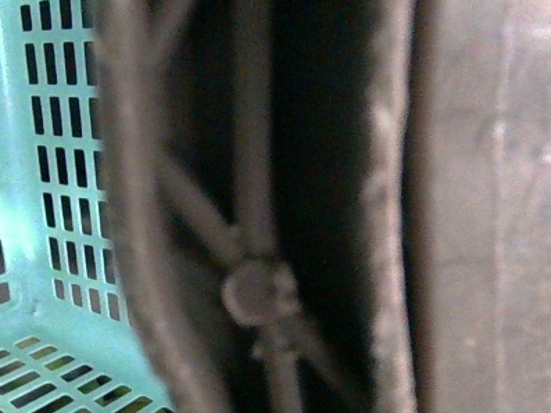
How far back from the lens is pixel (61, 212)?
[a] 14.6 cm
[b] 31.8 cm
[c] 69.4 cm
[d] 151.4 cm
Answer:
b
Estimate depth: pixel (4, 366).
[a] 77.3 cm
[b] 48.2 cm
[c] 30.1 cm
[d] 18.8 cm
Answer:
c
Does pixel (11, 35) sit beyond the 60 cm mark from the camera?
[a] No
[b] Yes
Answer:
a
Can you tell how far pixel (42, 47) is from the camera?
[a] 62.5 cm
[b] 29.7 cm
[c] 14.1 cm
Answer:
b
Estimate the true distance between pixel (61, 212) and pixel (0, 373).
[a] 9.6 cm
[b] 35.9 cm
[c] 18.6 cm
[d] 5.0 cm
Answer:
a
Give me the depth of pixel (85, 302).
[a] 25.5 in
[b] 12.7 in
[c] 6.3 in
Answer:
b
